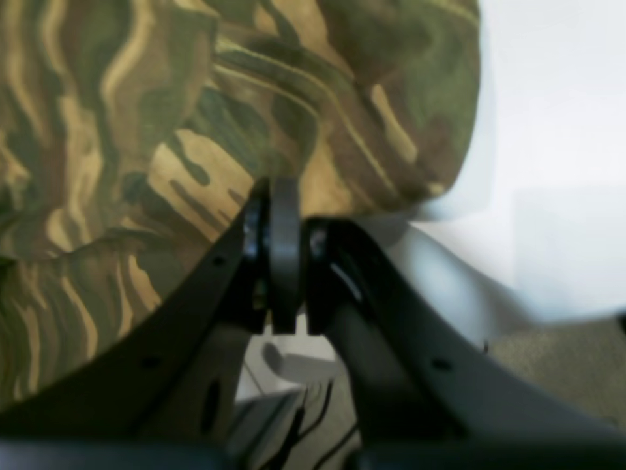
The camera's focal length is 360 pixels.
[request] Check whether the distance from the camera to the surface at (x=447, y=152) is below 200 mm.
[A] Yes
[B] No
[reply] [A]
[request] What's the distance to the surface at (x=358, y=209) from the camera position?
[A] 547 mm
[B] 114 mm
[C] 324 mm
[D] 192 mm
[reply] [B]
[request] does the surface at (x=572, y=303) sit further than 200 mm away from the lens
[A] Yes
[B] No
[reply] [B]
